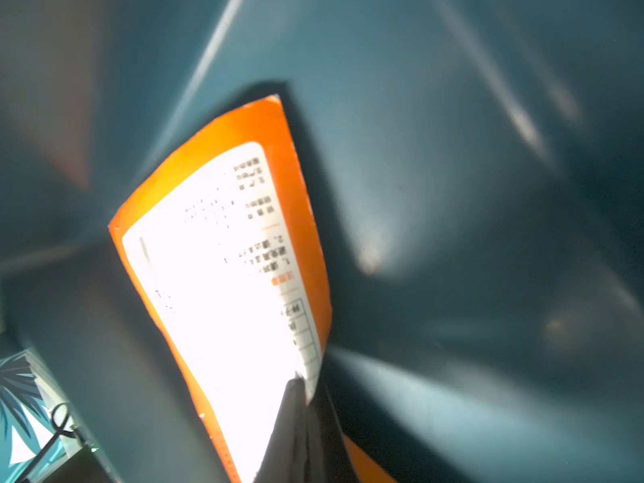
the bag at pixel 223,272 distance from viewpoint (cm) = 9.4
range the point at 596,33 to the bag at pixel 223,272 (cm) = 10.5
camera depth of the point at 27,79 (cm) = 5.9
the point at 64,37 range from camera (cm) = 5.9
